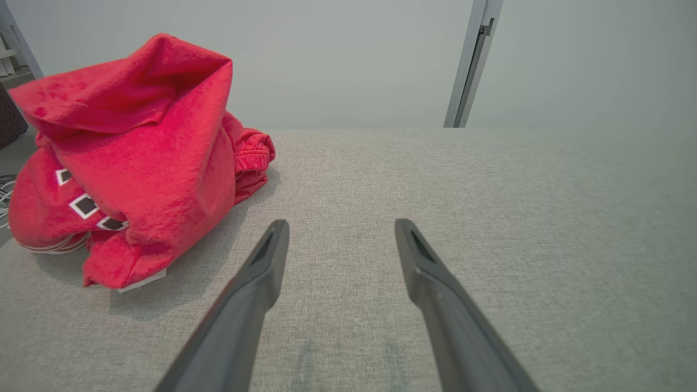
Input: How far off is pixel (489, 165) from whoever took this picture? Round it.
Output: 30 cm
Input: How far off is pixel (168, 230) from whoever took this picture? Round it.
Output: 14 cm
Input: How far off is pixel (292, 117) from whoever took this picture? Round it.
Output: 66 cm
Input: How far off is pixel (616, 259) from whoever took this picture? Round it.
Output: 20 cm
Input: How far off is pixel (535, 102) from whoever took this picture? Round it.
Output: 67 cm
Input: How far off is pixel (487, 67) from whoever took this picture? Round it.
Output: 62 cm
